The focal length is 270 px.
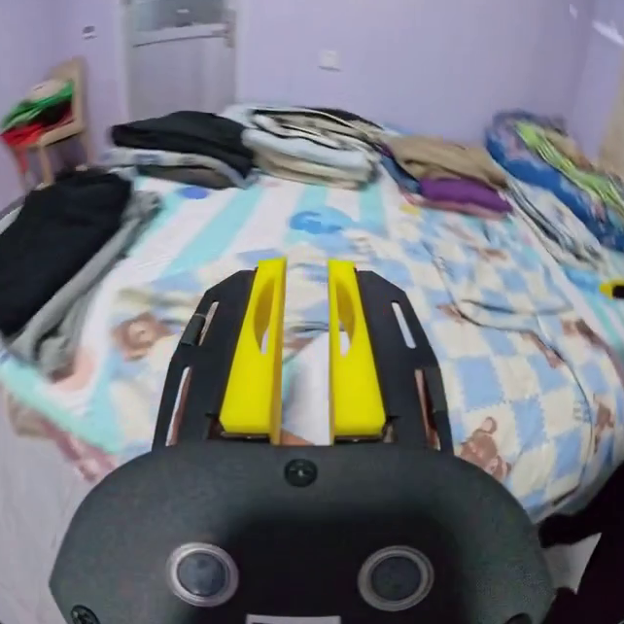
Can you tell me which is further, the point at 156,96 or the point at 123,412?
the point at 156,96

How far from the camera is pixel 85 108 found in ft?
4.686

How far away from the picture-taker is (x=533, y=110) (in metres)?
1.187

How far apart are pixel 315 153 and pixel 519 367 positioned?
0.685 m

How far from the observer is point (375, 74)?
49.38 inches

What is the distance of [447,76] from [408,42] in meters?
0.339

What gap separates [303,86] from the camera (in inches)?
53.84

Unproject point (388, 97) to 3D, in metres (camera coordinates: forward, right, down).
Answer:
(1.358, 0.511, -1.354)

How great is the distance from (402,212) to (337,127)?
12.04 inches

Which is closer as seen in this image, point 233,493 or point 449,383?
point 233,493

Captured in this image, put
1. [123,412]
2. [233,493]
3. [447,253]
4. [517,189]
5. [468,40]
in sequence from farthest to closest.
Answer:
1. [468,40]
2. [517,189]
3. [447,253]
4. [123,412]
5. [233,493]

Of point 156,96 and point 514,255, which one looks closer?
point 514,255

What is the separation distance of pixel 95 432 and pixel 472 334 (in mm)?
544

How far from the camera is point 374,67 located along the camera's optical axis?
4.010 feet

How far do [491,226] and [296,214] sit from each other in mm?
587

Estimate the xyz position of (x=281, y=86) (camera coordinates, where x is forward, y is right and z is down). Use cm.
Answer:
(137.5, -20.2, -145.2)

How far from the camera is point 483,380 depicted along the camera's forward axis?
35.1 centimetres

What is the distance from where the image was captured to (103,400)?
0.861 ft

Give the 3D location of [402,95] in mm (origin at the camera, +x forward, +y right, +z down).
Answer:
(1335, 608, -1363)

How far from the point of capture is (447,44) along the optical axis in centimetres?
101.9

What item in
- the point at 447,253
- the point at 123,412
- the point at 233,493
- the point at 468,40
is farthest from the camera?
the point at 468,40

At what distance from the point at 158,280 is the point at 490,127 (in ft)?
6.890

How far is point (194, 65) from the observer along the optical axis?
1266 millimetres
